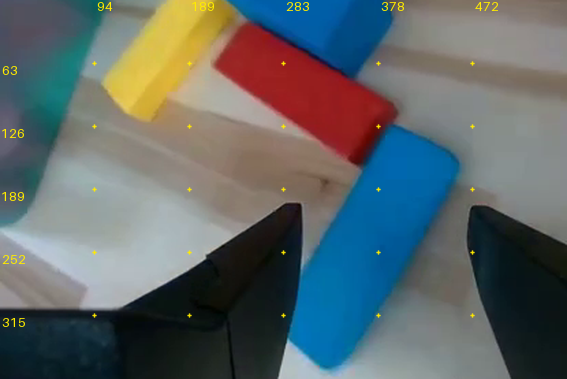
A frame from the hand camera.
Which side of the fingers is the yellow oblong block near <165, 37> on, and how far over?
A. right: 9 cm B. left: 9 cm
B. left: 9 cm
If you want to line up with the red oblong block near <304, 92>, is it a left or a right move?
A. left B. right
A. left
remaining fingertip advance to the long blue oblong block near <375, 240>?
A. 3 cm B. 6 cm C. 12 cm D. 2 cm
D. 2 cm
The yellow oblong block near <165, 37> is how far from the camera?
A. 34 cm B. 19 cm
B. 19 cm
